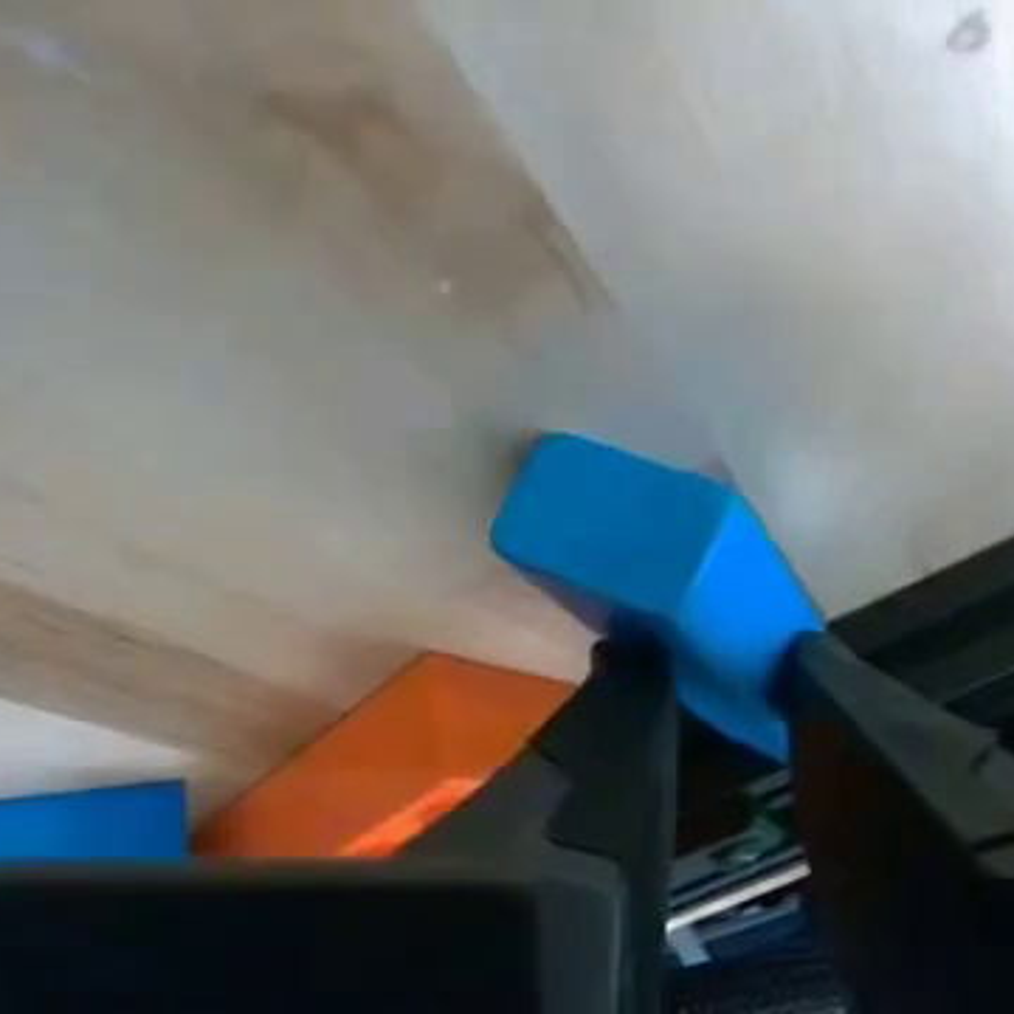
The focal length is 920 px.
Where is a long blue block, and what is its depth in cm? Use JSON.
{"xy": [640, 539], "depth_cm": 8.8}
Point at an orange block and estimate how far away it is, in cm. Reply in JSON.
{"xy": [440, 728], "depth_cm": 11.6}
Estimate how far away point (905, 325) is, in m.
0.093
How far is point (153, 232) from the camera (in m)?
0.065
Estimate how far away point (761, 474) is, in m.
0.107
